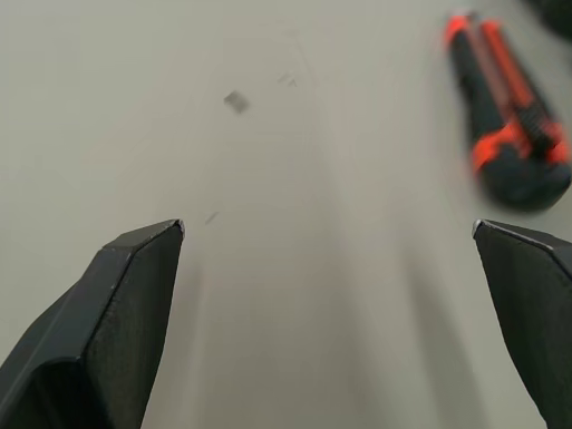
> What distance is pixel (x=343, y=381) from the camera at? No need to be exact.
12 centimetres
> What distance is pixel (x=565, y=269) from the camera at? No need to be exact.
7 centimetres
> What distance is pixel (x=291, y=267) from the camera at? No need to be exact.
14 centimetres
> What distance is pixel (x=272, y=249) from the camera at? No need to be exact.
15 centimetres
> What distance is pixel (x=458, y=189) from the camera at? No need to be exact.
16 centimetres
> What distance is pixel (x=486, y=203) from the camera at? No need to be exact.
16 centimetres
